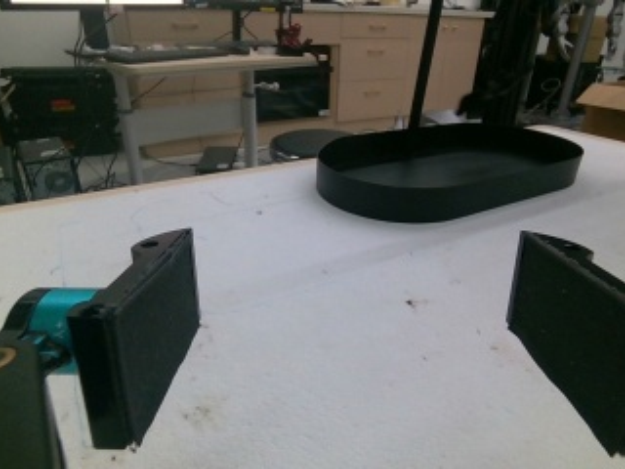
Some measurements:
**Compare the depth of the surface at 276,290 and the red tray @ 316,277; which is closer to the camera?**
not found

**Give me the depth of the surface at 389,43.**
approximately 281.3 cm

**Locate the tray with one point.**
452,170

